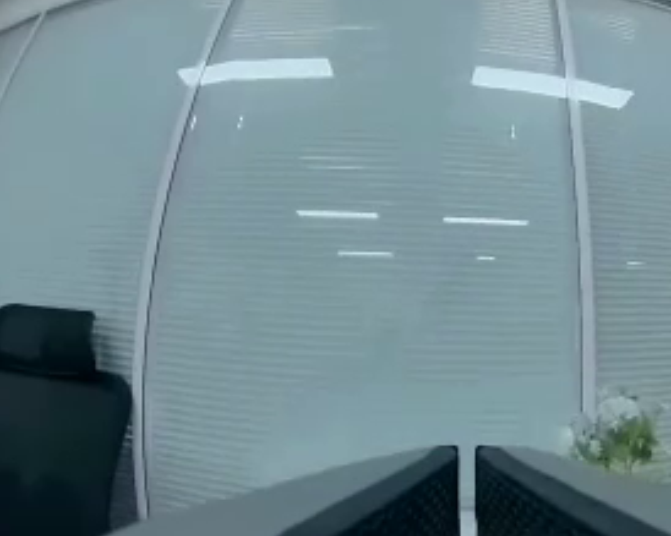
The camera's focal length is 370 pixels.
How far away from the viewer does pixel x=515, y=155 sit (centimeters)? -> 83
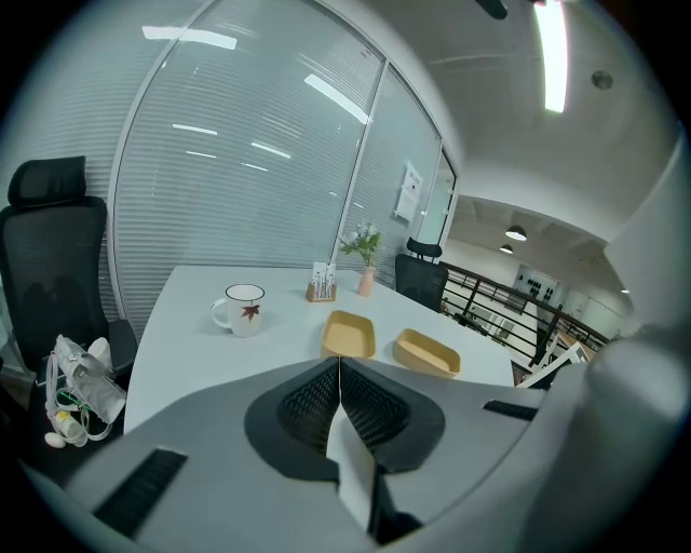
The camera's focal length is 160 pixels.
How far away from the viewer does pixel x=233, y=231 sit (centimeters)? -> 60
